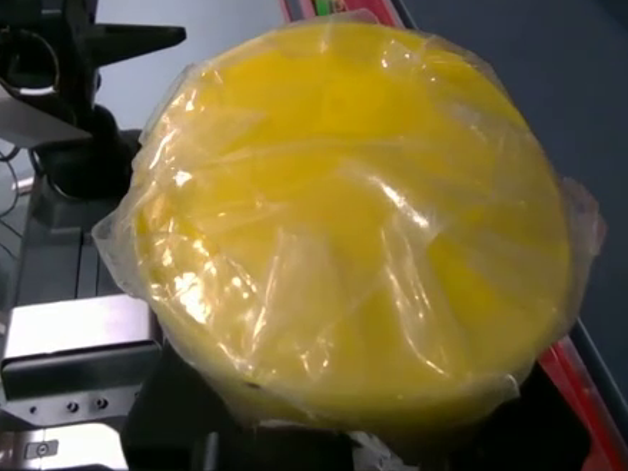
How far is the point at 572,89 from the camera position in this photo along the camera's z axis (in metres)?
0.258

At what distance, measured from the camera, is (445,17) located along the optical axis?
0.962 feet

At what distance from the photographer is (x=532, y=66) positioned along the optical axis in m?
0.268

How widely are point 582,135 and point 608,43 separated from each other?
0.228 ft

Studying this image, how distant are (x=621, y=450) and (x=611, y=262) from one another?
0.252 ft

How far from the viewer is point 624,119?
9.70 inches

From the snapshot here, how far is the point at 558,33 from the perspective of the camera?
27.7cm

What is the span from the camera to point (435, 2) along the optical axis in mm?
300

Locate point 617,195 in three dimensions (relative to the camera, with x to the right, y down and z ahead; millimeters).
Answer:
(143, -19, 228)

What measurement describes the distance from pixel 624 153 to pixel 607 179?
0.73 inches

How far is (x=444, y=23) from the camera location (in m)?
0.291

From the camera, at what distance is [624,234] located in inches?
8.61

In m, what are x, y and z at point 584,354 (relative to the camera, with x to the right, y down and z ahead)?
(0.111, 0.049, 0.198)

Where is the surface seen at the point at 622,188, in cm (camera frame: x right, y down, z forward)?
(14.6, -2.3, 22.9)

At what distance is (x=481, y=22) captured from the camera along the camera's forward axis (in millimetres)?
288
